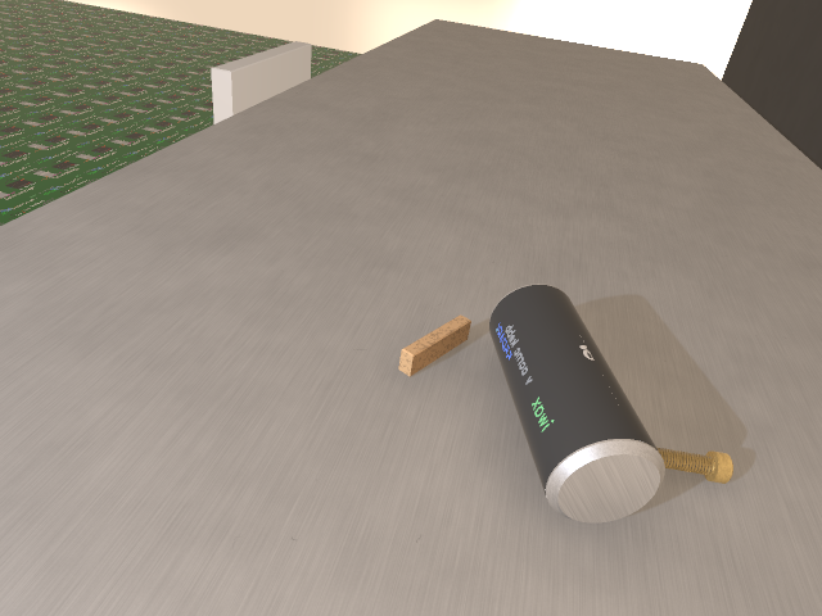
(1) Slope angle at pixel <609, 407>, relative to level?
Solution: 3°
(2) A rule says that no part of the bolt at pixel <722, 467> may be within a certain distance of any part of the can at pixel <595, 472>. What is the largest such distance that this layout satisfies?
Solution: 18 mm
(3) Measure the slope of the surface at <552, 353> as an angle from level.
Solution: 27°
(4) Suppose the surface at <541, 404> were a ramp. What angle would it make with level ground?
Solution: 61°
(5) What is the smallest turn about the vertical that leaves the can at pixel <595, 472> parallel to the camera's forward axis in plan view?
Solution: 10°
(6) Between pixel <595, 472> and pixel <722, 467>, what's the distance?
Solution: 92 mm
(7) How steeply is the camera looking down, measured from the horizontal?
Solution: 33°
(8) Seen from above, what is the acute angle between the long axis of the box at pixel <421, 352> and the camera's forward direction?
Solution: 36°
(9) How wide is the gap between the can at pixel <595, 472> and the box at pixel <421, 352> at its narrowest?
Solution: 15 mm
